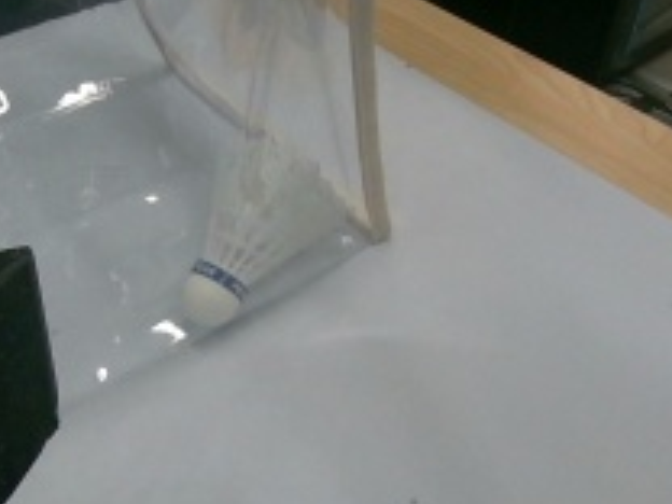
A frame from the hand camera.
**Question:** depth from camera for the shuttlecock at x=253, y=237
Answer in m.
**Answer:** It's 0.342 m away.

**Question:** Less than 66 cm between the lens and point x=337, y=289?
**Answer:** yep

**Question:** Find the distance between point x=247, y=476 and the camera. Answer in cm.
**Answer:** I'd estimate 25.8 cm.

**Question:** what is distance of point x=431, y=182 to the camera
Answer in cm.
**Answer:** Point x=431, y=182 sits about 37.6 cm away.

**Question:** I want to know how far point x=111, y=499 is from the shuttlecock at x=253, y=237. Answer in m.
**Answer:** 0.139 m

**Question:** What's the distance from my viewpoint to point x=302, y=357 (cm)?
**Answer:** The camera is 29.6 cm from point x=302, y=357.

